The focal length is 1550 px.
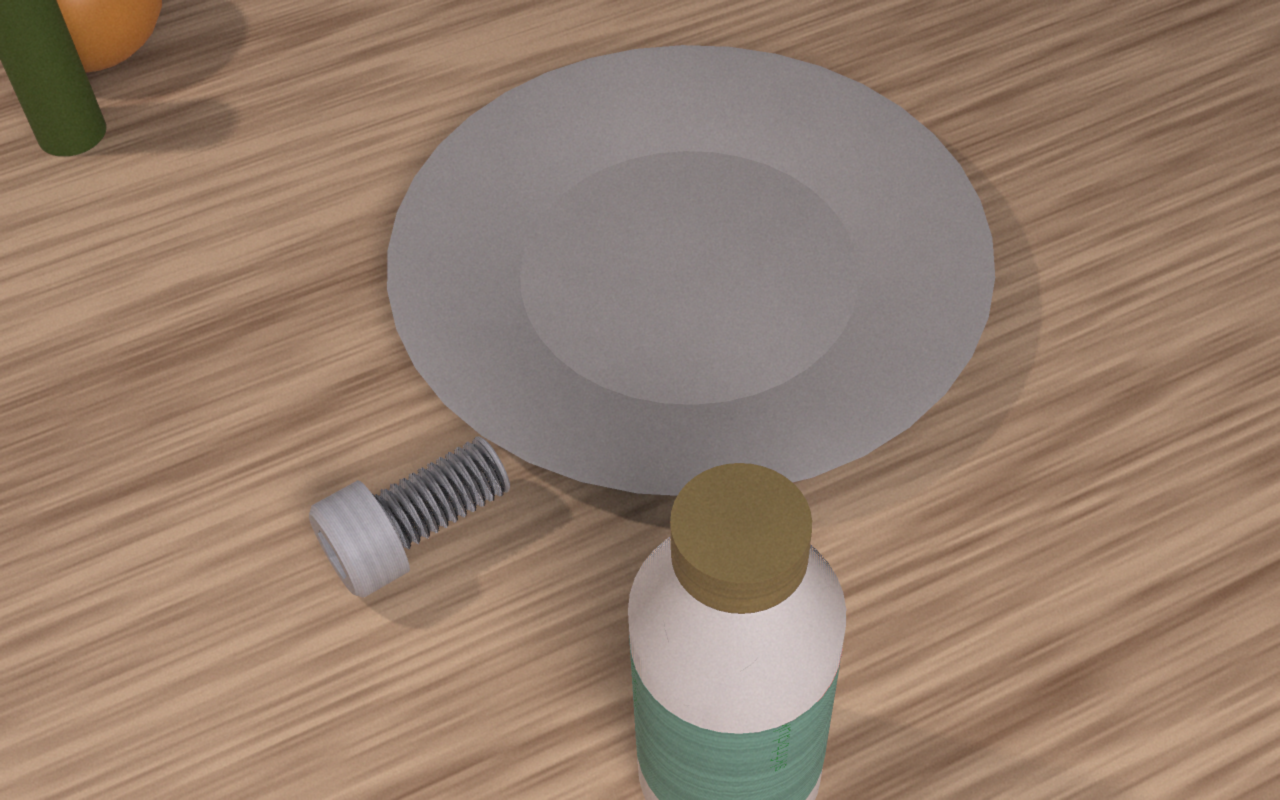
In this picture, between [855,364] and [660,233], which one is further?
[660,233]

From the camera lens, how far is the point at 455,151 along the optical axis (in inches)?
21.77

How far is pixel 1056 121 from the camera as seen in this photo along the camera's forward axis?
22.71 inches

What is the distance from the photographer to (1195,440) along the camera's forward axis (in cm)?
48.8

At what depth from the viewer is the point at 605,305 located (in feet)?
1.716

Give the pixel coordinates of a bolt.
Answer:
[402,514]

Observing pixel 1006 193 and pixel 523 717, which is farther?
pixel 1006 193

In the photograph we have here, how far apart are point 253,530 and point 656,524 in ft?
0.406

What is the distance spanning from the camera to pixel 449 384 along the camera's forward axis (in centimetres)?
48.9

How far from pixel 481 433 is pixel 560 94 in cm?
15.6

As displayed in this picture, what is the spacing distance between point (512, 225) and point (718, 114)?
9.0 centimetres

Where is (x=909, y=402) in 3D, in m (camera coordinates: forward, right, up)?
(0.480, 0.083, -0.001)

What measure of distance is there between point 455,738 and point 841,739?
10.7cm

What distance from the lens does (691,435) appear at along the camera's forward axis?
1.580 ft

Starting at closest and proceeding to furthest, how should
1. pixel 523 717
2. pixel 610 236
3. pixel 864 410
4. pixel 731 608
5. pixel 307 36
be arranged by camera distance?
1. pixel 731 608
2. pixel 523 717
3. pixel 864 410
4. pixel 610 236
5. pixel 307 36

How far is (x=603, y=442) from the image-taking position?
478mm

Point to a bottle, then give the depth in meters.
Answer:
[735, 644], 0.336 meters

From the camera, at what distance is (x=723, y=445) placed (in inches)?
18.78

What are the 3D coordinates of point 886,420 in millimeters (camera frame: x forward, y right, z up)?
(477, 76, -6)
